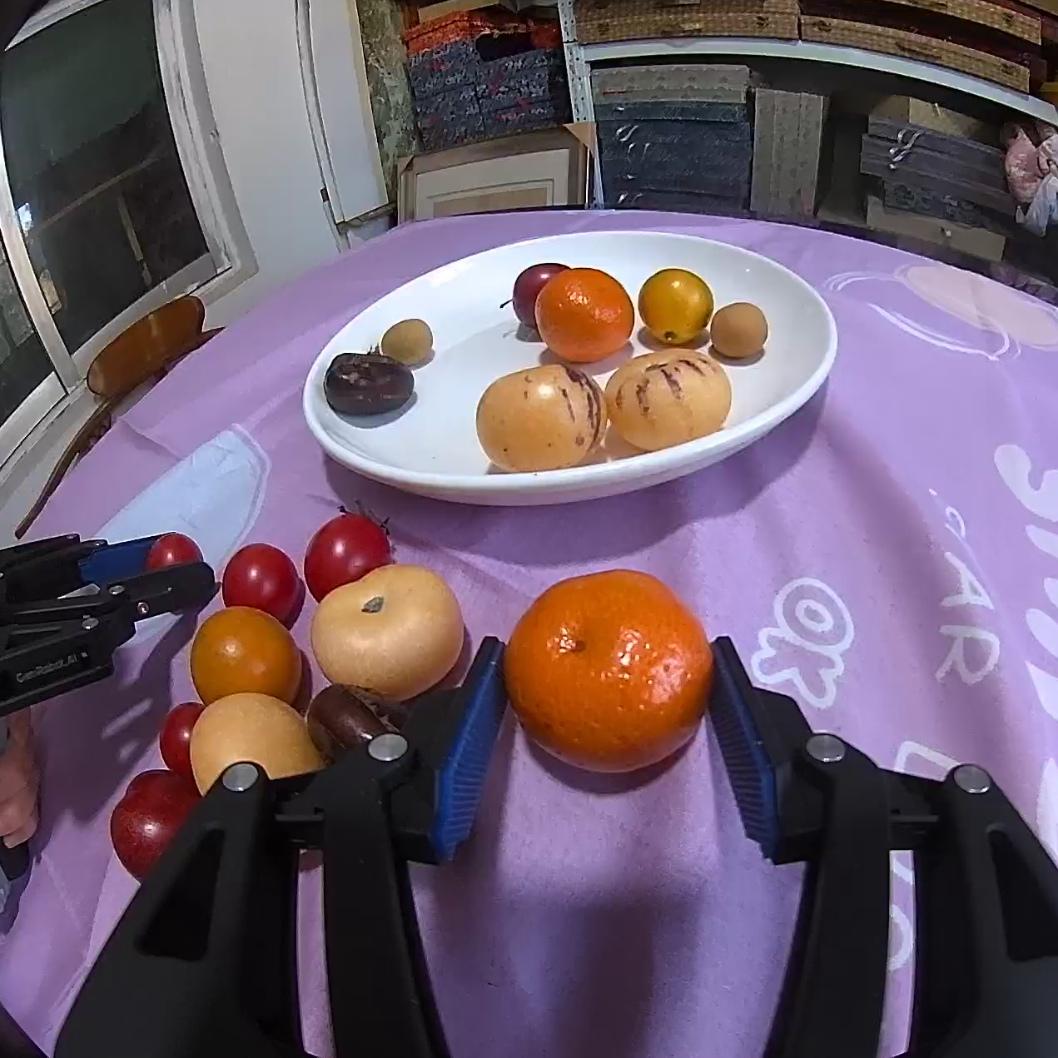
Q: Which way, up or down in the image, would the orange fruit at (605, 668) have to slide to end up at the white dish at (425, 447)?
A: Up.
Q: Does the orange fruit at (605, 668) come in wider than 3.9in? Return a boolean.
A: False
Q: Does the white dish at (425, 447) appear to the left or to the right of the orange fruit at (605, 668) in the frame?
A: Left.
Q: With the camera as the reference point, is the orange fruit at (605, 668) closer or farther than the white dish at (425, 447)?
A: Closer.
